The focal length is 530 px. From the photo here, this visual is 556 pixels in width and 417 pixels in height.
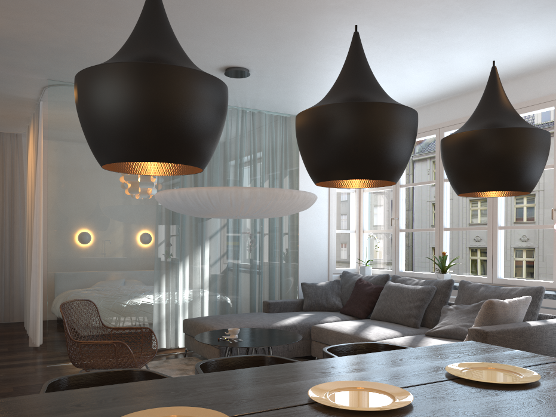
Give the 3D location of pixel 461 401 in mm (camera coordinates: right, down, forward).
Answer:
(618, 650, 1743)

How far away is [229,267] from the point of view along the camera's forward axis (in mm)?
6030

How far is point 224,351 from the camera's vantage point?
15.5ft

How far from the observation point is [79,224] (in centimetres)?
526

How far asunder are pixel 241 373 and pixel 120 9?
2.72 metres

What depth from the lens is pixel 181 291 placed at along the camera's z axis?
5734 millimetres

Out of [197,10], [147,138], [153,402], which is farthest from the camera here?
[197,10]

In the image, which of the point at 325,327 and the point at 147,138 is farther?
the point at 325,327

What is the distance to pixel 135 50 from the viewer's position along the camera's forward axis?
4.51ft

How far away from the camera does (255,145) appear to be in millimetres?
6287

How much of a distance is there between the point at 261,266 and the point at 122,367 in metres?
2.38

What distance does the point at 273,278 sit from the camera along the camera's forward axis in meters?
6.31

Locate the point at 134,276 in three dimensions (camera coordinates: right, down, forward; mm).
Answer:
(-1509, 717, 5489)

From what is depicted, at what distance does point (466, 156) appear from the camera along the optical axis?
204 centimetres

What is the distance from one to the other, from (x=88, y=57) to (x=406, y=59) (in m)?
2.72

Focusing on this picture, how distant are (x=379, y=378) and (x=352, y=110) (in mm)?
1066

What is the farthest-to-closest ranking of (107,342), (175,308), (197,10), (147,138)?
(175,308) → (107,342) → (197,10) → (147,138)

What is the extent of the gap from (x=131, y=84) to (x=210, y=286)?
189 inches

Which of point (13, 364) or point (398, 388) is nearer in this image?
point (398, 388)

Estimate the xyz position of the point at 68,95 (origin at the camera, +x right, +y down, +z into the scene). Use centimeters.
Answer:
(-207, -111, 529)

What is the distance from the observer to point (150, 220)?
5613mm

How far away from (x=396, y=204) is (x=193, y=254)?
8.20 ft

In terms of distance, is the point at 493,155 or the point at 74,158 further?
the point at 74,158
